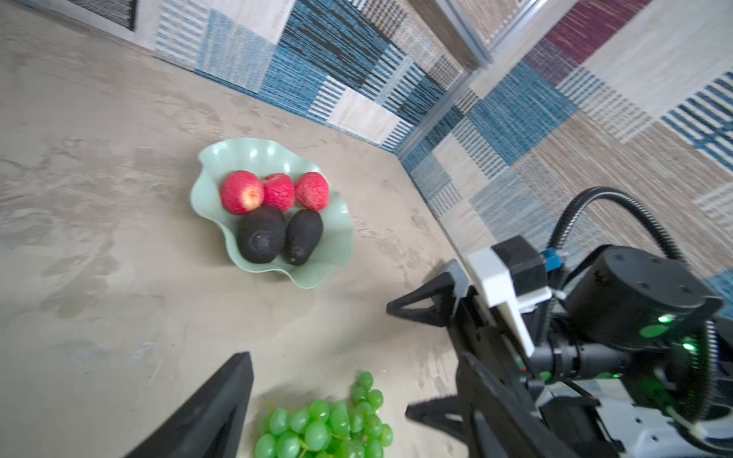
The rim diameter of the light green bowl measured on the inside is 8.2 inches.
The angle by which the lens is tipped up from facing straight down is 58°.
